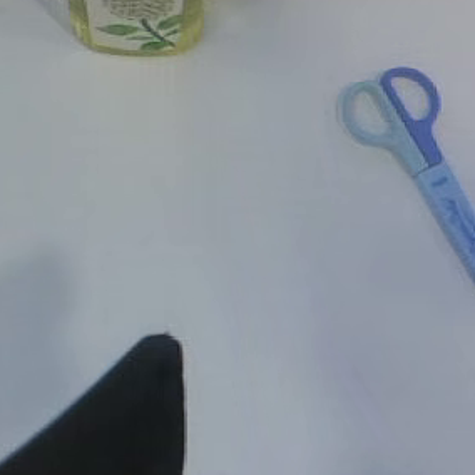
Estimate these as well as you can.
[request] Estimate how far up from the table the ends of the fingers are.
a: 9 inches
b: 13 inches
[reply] a
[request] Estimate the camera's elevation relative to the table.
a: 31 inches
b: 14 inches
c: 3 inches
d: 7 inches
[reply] b
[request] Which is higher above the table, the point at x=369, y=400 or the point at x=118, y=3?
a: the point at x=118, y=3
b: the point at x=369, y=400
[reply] a
